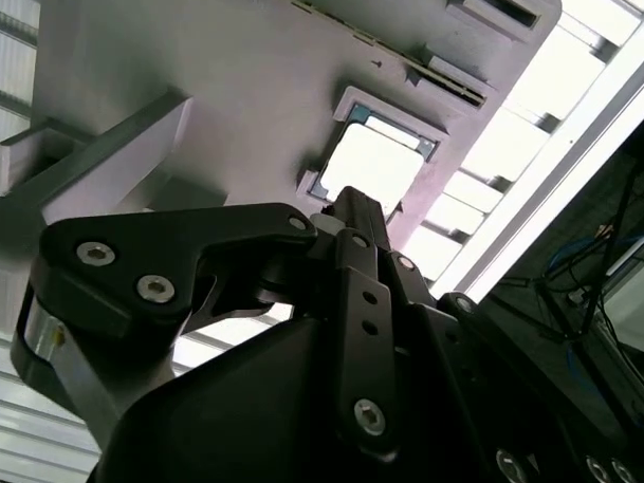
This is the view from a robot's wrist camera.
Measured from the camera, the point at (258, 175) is 23.4 cm away.
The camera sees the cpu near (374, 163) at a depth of 21.1 cm.
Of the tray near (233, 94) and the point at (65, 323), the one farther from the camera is the tray near (233, 94).
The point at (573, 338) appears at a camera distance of 94.1 cm.
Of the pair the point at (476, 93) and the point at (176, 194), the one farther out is the point at (176, 194).
